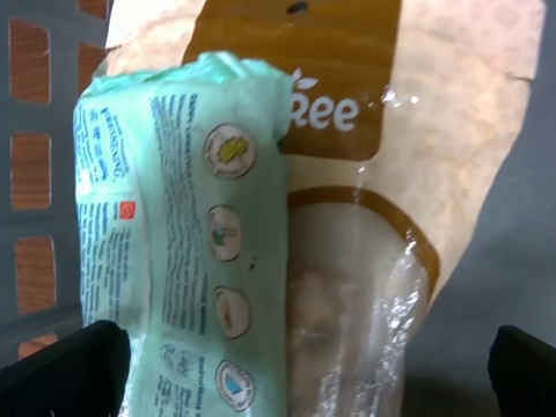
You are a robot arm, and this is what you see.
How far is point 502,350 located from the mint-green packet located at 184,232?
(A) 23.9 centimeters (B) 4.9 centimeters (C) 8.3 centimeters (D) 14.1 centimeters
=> C
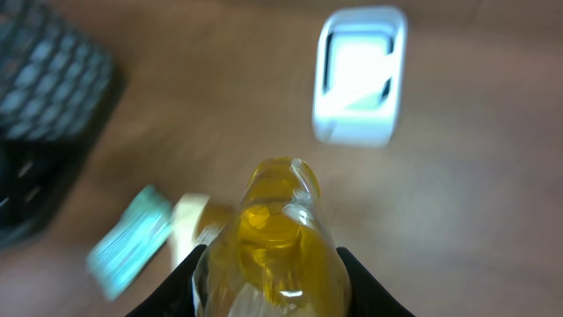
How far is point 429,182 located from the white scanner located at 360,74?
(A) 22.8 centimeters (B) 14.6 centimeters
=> B
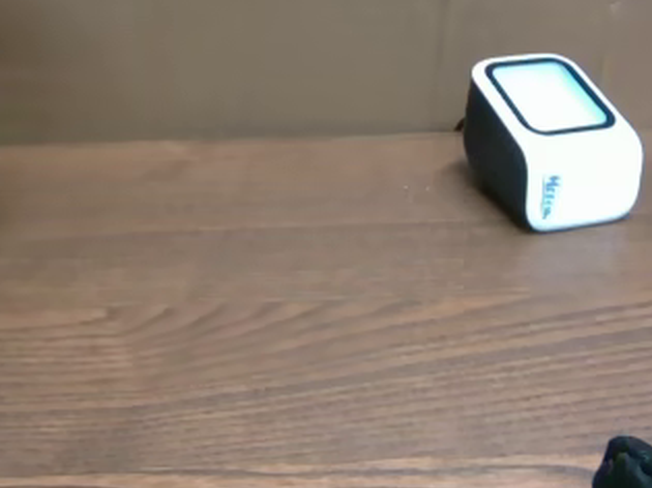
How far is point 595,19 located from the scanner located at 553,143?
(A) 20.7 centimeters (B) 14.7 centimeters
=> A
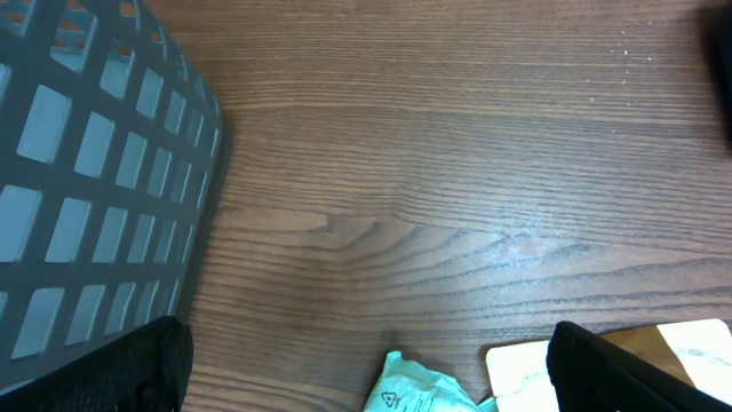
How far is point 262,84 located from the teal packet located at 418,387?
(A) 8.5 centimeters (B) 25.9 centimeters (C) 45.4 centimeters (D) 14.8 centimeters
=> B
